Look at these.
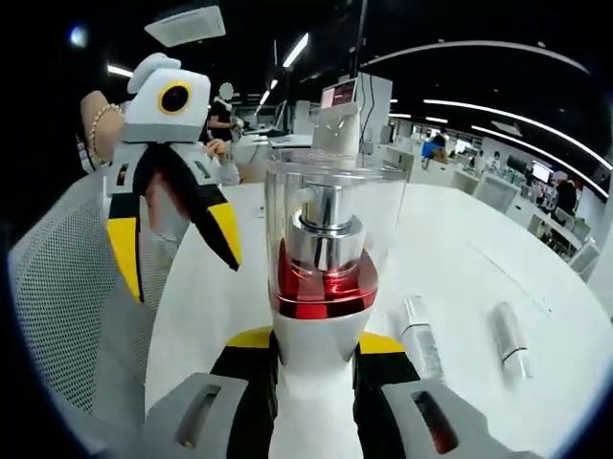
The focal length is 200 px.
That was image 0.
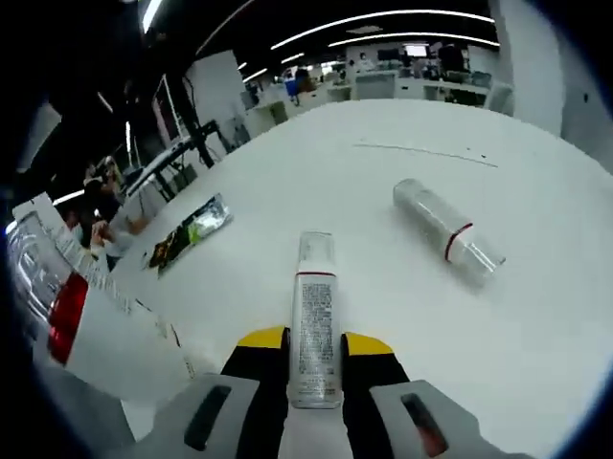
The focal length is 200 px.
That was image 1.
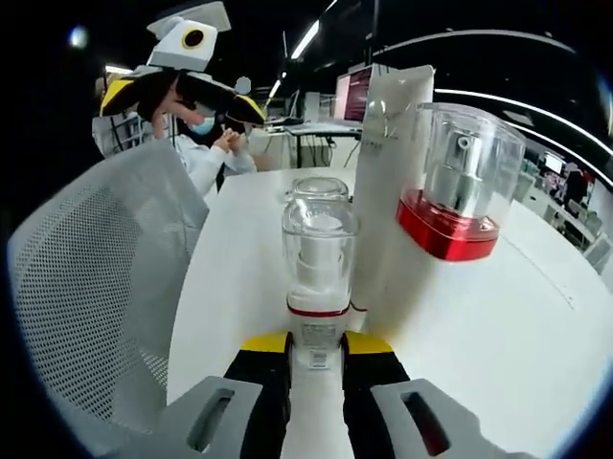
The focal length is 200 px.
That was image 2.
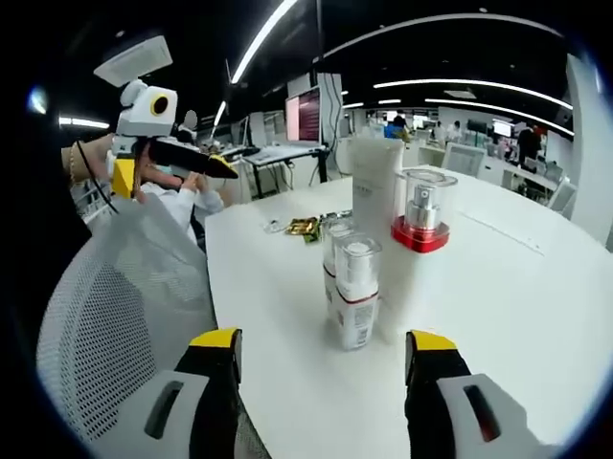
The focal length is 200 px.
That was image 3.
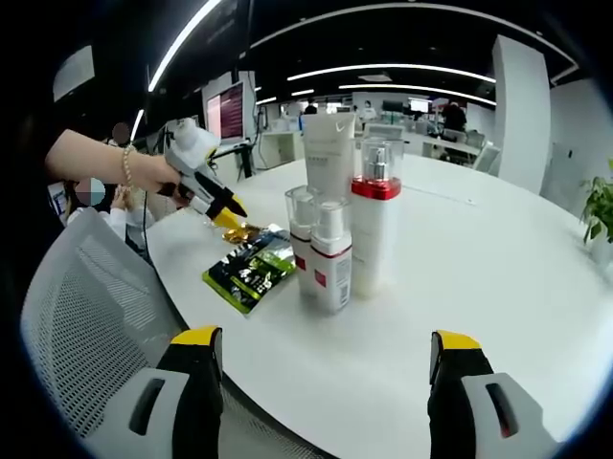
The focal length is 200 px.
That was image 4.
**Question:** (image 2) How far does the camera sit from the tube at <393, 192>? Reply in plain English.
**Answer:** The depth is 8.8 centimetres.

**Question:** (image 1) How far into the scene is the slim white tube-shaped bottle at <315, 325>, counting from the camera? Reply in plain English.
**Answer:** Its depth is about 10.2 centimetres.

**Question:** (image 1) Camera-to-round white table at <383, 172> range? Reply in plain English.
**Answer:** Depth: 25.5 centimetres.

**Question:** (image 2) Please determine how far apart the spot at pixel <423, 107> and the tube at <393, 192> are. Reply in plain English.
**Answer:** Around 4.3 centimetres, point to point.

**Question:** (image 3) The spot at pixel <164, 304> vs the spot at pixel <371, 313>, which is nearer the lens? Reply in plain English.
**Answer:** Looks like the spot at pixel <371, 313>.

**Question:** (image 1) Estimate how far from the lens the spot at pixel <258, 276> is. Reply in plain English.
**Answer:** That's 18.7 centimetres.

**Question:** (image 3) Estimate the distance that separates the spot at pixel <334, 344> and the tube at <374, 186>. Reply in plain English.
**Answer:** Estimated: 16.2 centimetres.

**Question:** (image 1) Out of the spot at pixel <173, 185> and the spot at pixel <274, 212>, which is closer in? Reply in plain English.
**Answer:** That's the spot at pixel <274, 212>.

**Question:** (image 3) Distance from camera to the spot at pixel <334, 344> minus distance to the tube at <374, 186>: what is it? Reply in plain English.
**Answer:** The gap is 4.0 centimetres.

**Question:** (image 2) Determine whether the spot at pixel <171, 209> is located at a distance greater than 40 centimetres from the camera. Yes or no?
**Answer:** no

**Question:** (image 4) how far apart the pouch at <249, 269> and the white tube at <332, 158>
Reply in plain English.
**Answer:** Somewhere around 18.6 centimetres.

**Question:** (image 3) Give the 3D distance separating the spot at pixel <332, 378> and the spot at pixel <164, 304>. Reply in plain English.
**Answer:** That's roughly 23.4 centimetres.

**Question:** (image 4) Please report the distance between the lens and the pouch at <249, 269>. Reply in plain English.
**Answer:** Close to 26.8 centimetres.

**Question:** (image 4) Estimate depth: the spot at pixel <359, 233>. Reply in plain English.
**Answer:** Looks like 18.0 centimetres.

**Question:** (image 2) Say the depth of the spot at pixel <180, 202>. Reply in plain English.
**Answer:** 29.2 centimetres or so.

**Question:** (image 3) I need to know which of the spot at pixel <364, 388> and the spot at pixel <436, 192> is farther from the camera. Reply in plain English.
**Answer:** That would be the spot at pixel <364, 388>.

